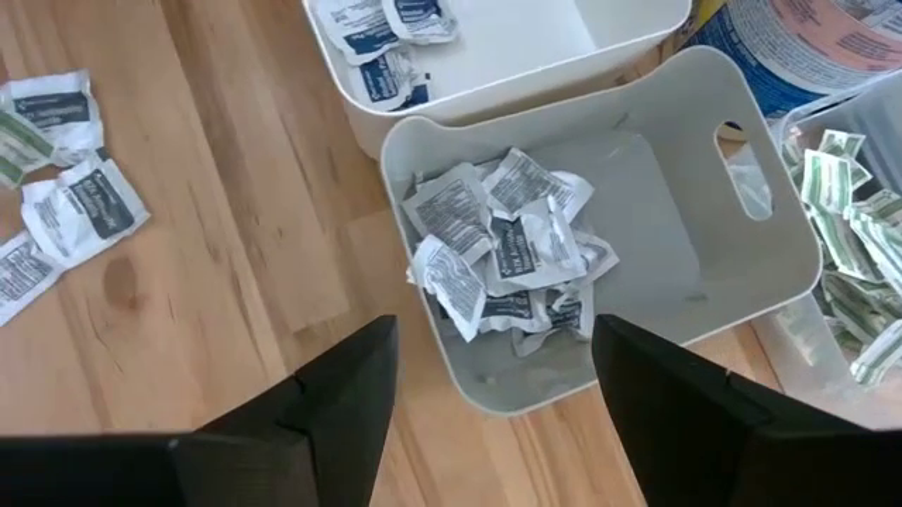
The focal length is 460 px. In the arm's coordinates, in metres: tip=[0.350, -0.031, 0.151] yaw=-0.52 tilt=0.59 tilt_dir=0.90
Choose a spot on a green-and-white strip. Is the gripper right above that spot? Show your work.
Green-and-white strip: at (825, 192)
Where the gripper would land: (452, 344)
Offset right in the image ≈ 0.229 m
Offset up in the image ≈ 0.092 m
Image right, in the arm's axes = (cos(yaw), sin(yaw)) = (cos(-0.52), sin(-0.52)) = (0.868, -0.497)
Image up, in the arm's axes = (-sin(yaw), cos(yaw)) = (0.497, 0.868)
Move = offset right × image right + offset up × image up = 0.229 × (0.868, -0.497) + 0.092 × (0.497, 0.868) = (0.244, -0.034) m
Goal = tip + move = (0.350, -0.031) + (0.244, -0.034) = (0.594, -0.065) m
Length of the move = √(0.244² + (-0.034)²) = 0.246 m
Lined up (within 0.02 m)? 0.246 ≥ 0.02, so no
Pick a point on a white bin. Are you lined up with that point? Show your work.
White bin: at (715, 266)
Where the gripper would land: (452, 344)
Offset right in the image ≈ 0.164 m
Offset up in the image ≈ 0.048 m
Image right, in the arm's axes = (cos(yaw), sin(yaw)) = (cos(-0.52), sin(-0.52)) = (0.868, -0.497)
Image up, in the arm's axes = (-sin(yaw), cos(yaw)) = (0.497, 0.868)
Move = offset right × image right + offset up × image up = 0.164 × (0.868, -0.497) + 0.048 × (0.497, 0.868) = (0.166, -0.040) m
Goal = tip + move = (0.350, -0.031) + (0.166, -0.040) = (0.516, -0.071) m
Length of the move = √(0.166² + (-0.040)²) = 0.171 m
Lined up (within 0.02 m)? 0.171 ≥ 0.02, so no
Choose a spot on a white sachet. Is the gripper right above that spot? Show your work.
White sachet: at (82, 209)
Where the gripper would land: (452, 344)
Offset right in the image ≈ -0.203 m
Offset up in the image ≈ 0.071 m
Image right, in the arm's axes = (cos(yaw), sin(yaw)) = (cos(-0.52), sin(-0.52)) = (0.868, -0.497)
Image up, in the arm's axes = (-sin(yaw), cos(yaw)) = (0.497, 0.868)
Move = offset right × image right + offset up × image up = -0.203 × (0.868, -0.497) + 0.071 × (0.497, 0.868) = (-0.141, 0.163) m
Goal = tip + move = (0.350, -0.031) + (-0.141, 0.163) = (0.209, 0.132) m
Length of the move = √((-0.141)² + 0.163²) = 0.216 m
Lined up (within 0.02 m)? 0.216 ≥ 0.02, so no
